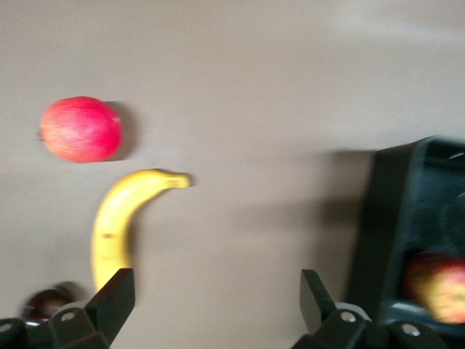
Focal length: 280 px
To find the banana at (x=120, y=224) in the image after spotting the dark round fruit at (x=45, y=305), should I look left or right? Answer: right
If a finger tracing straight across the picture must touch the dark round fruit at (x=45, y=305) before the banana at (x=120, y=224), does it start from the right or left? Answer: left
